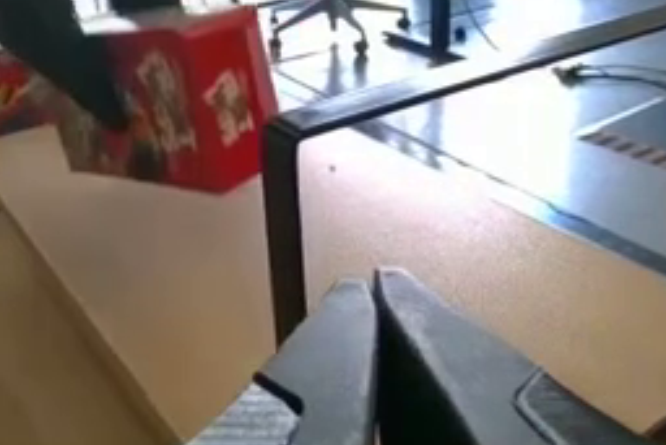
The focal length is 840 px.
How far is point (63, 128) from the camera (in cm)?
40.6
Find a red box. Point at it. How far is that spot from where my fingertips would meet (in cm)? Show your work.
Where the fingertips would meet: pixel (376, 302), depth: about 10.9 cm
Red box: pixel (188, 55), depth: about 33.7 cm
Ahead = object depth - fingertip depth = 33.7 - 10.9 = 22.8 cm
Right of the fingertips: about -5.3 cm
Down from the fingertips: about -6.0 cm
Straight-line distance = sqrt(ahead^2 + right^2 + down^2) = sqrt(22.8^2 + (-5.3)^2 + (-6.0)^2) = 24.2 cm
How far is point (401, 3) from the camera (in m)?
3.906
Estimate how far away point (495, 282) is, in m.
0.346
